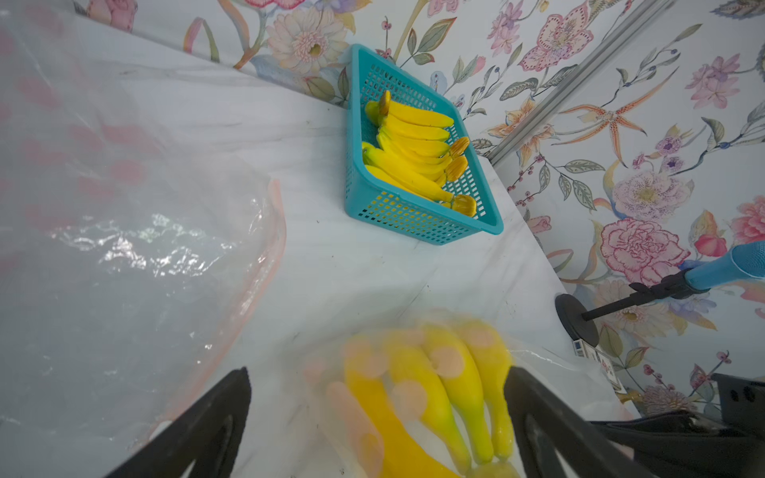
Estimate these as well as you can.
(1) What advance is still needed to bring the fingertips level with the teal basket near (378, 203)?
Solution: Around 0.27 meters to go.
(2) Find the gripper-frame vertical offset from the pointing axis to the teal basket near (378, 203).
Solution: Move 0.04 meters down.
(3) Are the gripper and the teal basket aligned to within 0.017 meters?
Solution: no
